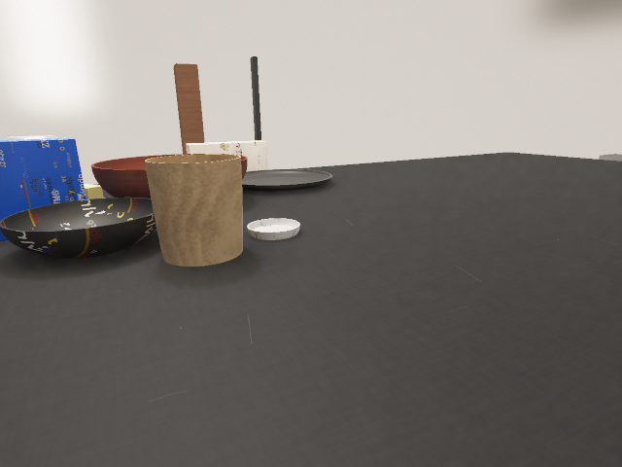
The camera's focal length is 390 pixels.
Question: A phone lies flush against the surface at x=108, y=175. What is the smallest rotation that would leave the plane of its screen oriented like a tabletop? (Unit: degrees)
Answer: 83

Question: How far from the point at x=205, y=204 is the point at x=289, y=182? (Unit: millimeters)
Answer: 462

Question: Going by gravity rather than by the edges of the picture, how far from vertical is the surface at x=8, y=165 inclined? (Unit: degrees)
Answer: 0

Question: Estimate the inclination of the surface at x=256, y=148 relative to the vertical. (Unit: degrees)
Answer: 0

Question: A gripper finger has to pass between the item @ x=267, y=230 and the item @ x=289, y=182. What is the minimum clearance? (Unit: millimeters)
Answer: 204

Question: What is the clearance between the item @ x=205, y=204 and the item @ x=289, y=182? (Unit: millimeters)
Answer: 263

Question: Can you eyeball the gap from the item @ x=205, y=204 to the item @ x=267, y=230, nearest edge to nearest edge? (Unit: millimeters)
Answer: 22

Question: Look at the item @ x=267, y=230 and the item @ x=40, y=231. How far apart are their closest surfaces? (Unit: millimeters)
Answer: 94

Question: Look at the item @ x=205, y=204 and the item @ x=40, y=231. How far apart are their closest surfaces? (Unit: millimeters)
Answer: 11

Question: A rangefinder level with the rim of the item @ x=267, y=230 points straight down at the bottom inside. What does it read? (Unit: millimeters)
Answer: 8

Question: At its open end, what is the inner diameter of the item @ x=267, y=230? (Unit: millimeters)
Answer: 60

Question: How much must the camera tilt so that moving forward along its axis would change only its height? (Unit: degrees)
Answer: 73

